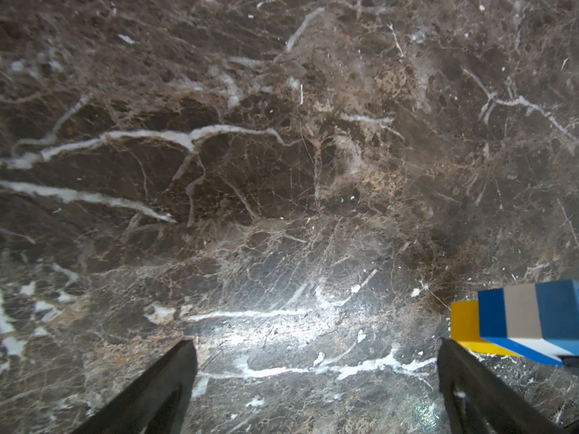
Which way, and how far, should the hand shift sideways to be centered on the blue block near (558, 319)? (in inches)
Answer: 5.4 in right
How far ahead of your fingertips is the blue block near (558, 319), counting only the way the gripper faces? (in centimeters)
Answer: 3.6 cm
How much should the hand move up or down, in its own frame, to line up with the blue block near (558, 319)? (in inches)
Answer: 0.9 in down
